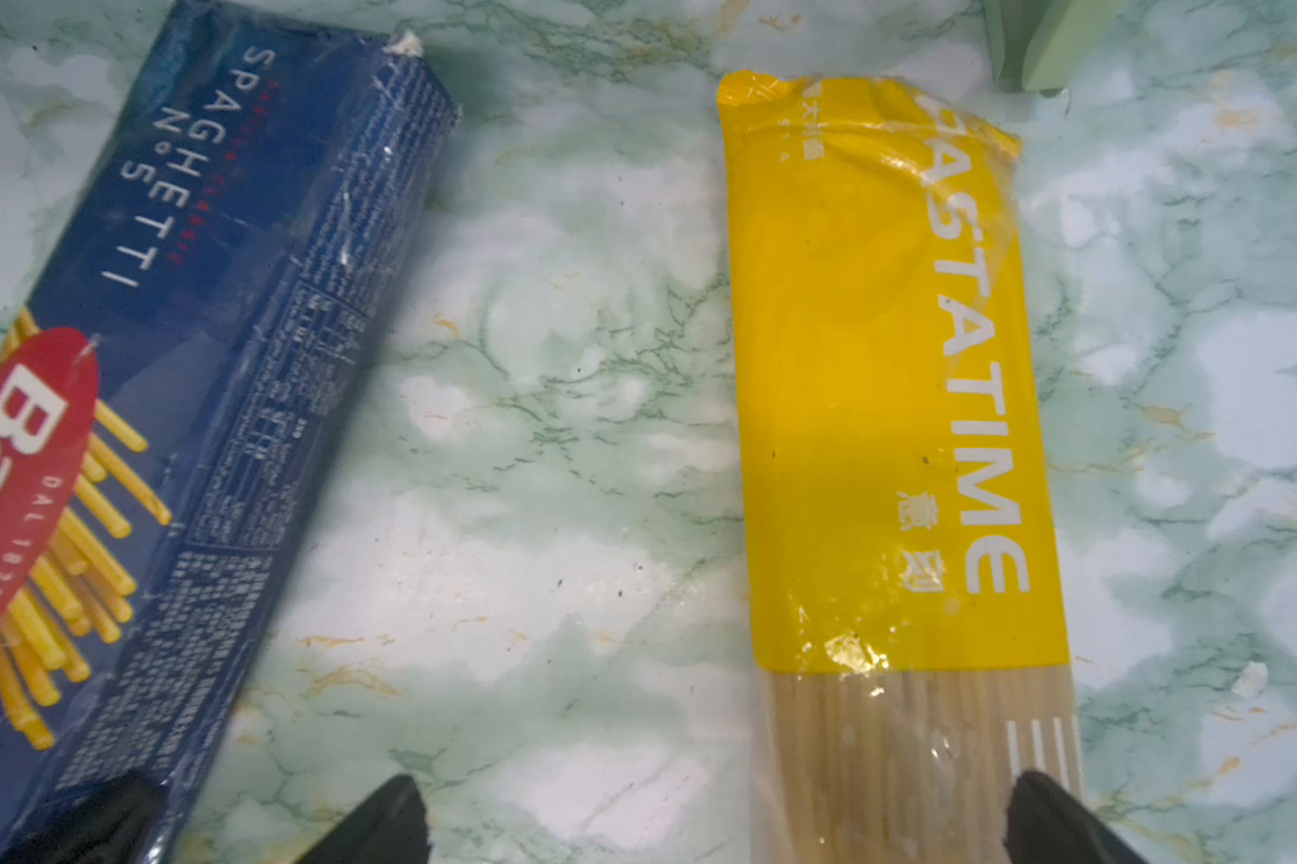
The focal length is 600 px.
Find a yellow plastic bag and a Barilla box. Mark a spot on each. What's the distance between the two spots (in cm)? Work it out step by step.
Yellow plastic bag: pixel (908, 622), depth ≈ 13.6 cm
Barilla box: pixel (55, 637), depth ≈ 13.1 cm
Difference in the image plane ≈ 18.8 cm
Depth difference = 13.6 - 13.1 = 0.5 cm
Straight-line distance = √(difference in the image plane² + depth difference²) = √(18.8² + 0.5²) = 18.8 cm
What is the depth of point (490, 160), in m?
0.19
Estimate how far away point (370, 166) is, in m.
0.15
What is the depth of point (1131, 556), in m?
0.17
